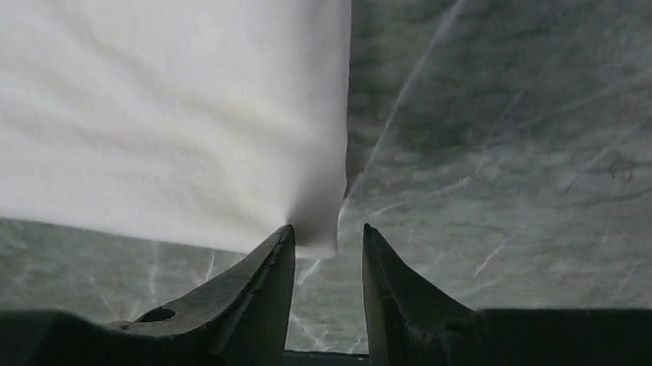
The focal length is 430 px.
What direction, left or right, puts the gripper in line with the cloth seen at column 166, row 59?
Left.
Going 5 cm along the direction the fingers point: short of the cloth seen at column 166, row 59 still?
Nope.
